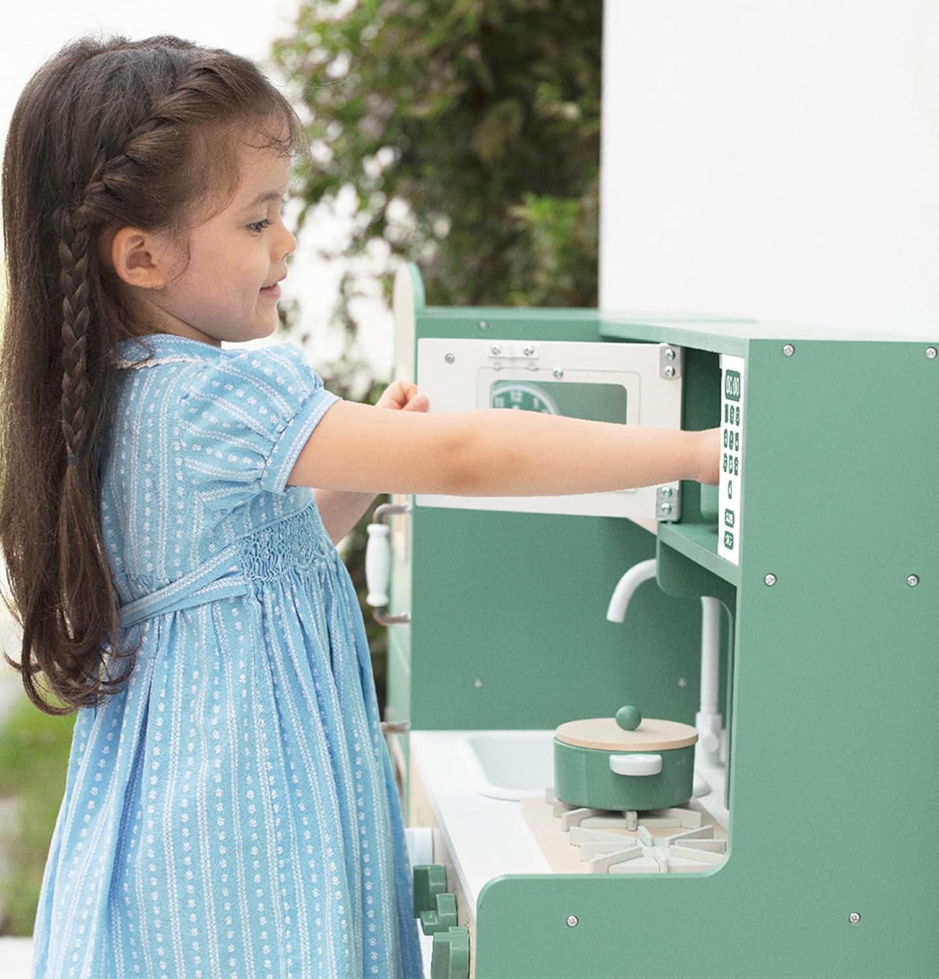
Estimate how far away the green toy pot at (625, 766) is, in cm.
235.7
